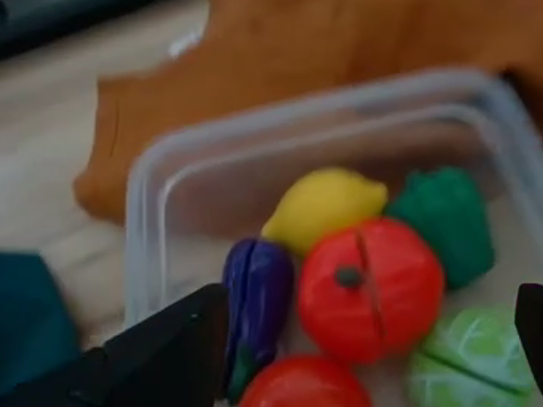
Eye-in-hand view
Question: Measured against the green pepper, does the yellow lemon sit left or right in the frame?
Answer: left

Question: Look at the tupperware: is the yellow lemon to its left or its right in the photo?
Answer: left

Question: As the picture shows it, must the purple aubergine be moved right or left so that it lines up with the unmoving gripper?
Answer: right

Question: If the robot picked up the tupperware, which way would it have to carry it in the image to reach the produce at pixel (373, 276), down or up?
Answer: down

Question: Which horizontal direction should the produce be moved so that it is in the centre of the image, not off to one side?
Answer: left

Question: Will moving the gripper forward by 6.4 cm undershoot the tupperware at the fingertips? Return a boolean.
Answer: true

